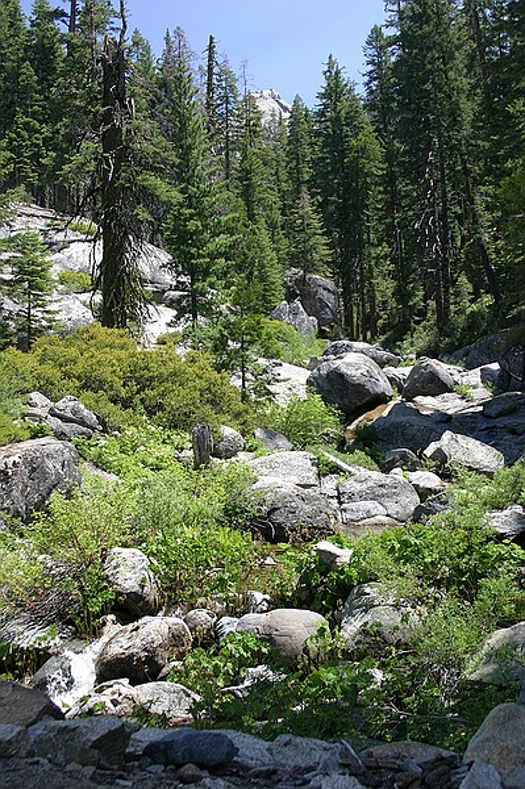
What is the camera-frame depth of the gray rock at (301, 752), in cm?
372.3
